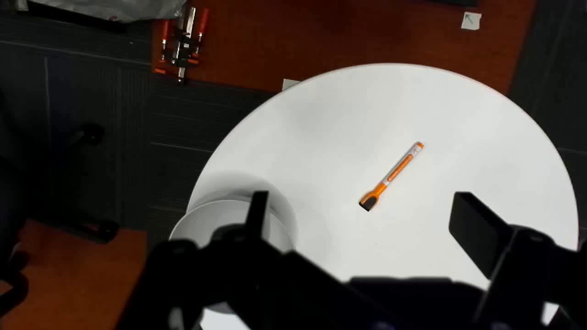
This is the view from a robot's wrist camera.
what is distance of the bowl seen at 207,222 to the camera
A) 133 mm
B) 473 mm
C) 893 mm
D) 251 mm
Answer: B) 473 mm
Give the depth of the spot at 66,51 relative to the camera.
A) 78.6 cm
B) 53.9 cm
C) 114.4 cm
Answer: C) 114.4 cm
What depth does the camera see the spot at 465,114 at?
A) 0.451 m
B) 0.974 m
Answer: A) 0.451 m
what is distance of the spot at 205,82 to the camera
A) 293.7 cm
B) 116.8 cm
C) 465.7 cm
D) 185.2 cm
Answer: B) 116.8 cm
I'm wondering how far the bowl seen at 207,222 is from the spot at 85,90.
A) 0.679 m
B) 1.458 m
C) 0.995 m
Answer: C) 0.995 m
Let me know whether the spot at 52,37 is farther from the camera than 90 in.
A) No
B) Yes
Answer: A) No
